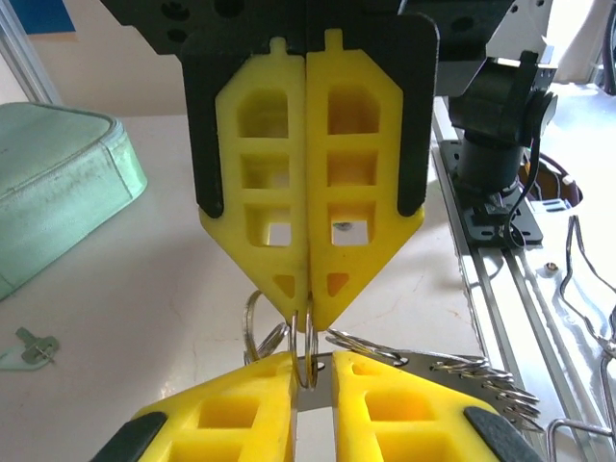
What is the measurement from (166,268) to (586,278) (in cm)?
38.9

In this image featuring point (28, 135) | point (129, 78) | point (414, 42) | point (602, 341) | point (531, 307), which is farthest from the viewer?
point (129, 78)

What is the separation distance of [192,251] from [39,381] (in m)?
0.167

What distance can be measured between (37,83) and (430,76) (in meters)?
0.895

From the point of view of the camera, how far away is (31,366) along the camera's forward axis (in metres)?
0.305

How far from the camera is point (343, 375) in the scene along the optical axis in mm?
77

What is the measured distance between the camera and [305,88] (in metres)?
0.077

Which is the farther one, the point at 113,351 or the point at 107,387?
the point at 113,351

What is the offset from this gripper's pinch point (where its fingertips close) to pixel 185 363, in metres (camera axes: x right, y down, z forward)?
(-0.099, 0.070, 0.205)

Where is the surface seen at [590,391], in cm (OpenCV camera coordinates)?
(19.3, 11.0, 25.6)

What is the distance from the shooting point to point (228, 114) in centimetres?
7.9

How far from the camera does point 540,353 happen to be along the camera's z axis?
28.0 centimetres

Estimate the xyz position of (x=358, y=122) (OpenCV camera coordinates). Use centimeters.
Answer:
(1.1, -2.4, 8.5)

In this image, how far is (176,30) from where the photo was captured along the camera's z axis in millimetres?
95

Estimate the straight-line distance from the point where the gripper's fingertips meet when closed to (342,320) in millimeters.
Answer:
228

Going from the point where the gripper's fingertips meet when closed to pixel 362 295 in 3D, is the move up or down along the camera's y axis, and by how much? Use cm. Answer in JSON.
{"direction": "down", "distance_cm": 2.3}

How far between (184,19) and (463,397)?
103 millimetres

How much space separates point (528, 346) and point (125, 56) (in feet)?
2.532

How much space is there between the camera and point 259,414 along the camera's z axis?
0.214 ft

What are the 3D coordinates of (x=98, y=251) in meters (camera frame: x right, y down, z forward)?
(-0.227, 0.023, 0.407)

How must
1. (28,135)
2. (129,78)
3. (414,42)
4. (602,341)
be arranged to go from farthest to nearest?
(129,78) → (28,135) → (602,341) → (414,42)

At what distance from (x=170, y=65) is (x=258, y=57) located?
723mm

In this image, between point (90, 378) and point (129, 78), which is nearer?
point (90, 378)

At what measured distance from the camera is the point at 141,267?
0.384 m

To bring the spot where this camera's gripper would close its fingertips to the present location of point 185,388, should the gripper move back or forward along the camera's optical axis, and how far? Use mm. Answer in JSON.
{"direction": "forward", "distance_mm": 190}

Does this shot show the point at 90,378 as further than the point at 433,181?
No

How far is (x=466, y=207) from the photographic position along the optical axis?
400 millimetres
